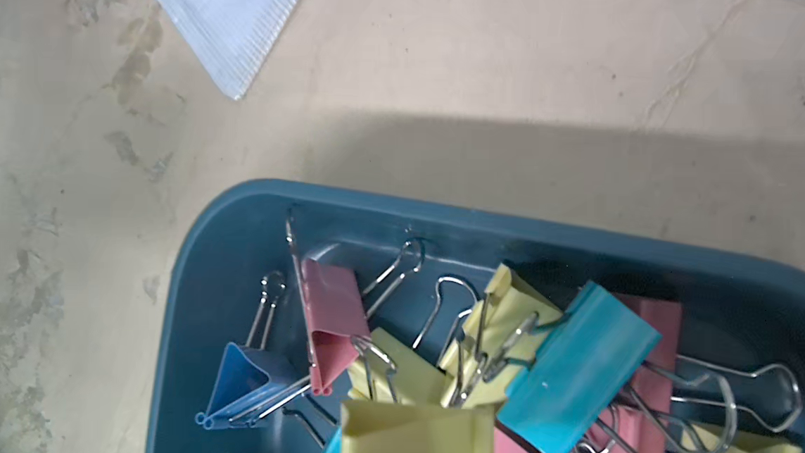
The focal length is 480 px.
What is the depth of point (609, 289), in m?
0.183
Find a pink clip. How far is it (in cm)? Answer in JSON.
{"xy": [335, 313], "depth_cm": 20.1}
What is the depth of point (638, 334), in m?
0.146
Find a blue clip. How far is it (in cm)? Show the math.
Location: (597, 346)
Opposite edges: (511, 430), (617, 299)
Size in pixels = √((617 - 511)² + (430 - 299)²) = 169 px
Real size ≈ 5.2 cm
Depth = focal length · real size / size in pixels = 480 · 5.2 / 169 = 14.8 cm
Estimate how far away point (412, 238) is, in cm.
22.2
